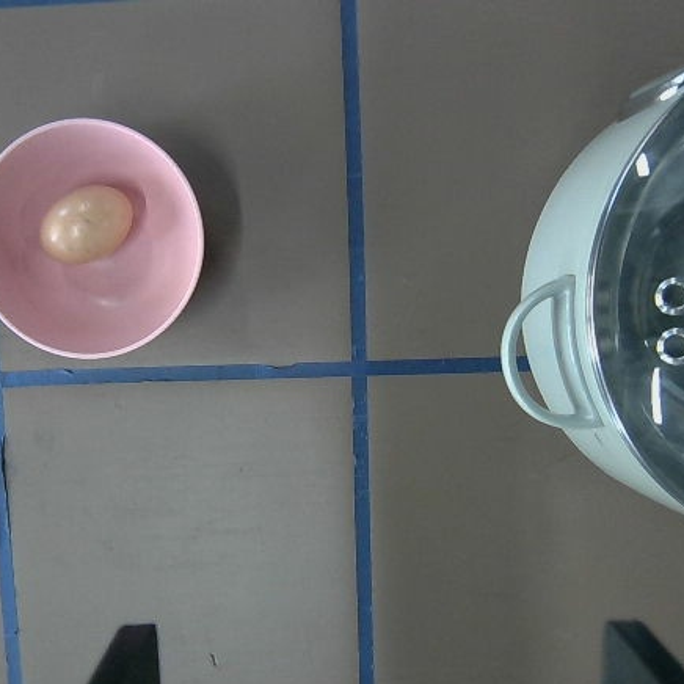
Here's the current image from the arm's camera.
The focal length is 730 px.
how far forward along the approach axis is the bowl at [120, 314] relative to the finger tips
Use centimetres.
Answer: I'd say 30.3 cm.
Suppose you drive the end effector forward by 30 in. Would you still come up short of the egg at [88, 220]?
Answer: Nope.
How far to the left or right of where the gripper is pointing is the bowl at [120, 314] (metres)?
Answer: That's 0.138 m left.
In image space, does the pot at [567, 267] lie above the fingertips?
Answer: Yep.
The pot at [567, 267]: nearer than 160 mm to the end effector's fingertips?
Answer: Nope.
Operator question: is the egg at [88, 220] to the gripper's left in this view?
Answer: Yep.
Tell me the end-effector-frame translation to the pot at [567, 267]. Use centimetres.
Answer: It's 10.6 cm right, 9.1 cm up and 19.7 cm forward.
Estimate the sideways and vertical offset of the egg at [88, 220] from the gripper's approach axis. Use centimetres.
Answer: To line the gripper up with the egg at [88, 220] in its own frame, it should move 15.2 cm left and 12.3 cm up.
